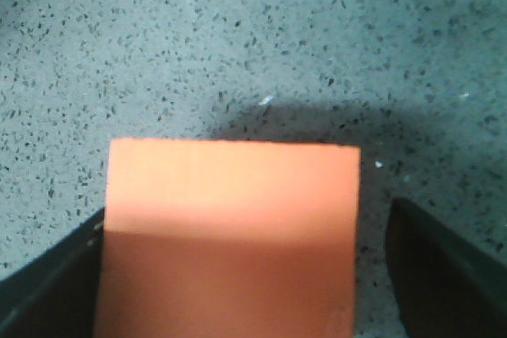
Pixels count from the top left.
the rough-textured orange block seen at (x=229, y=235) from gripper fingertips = 2.0 cm.
